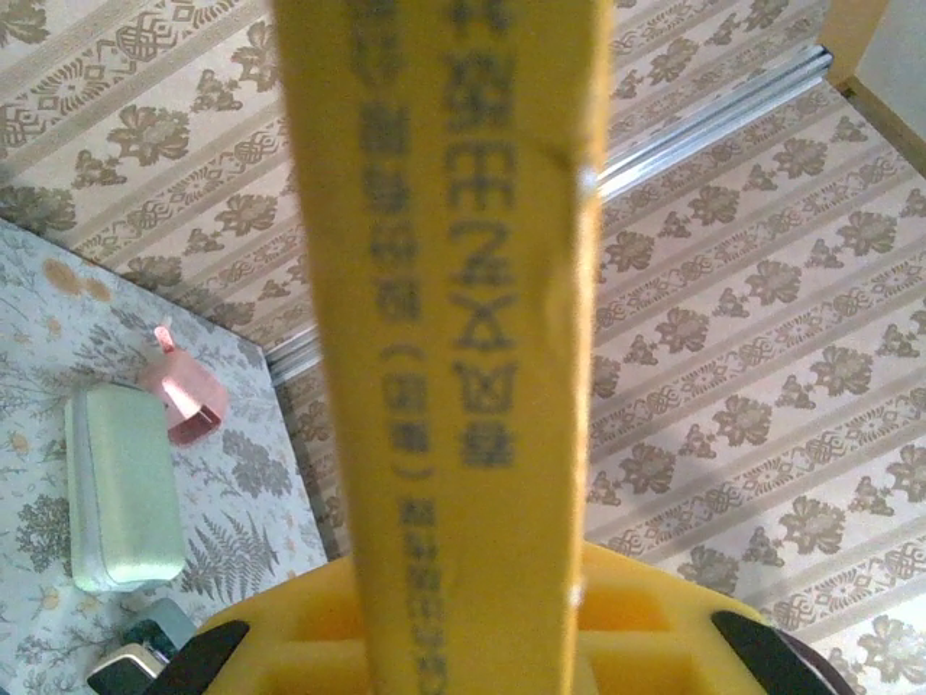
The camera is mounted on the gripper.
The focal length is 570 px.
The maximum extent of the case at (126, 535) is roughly 167 millimetres.
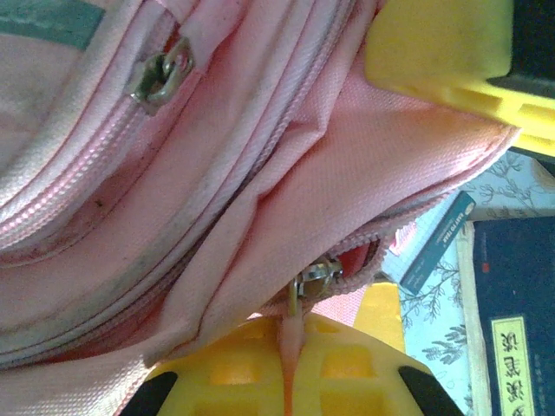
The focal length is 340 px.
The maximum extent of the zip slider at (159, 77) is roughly 17 millimetres.
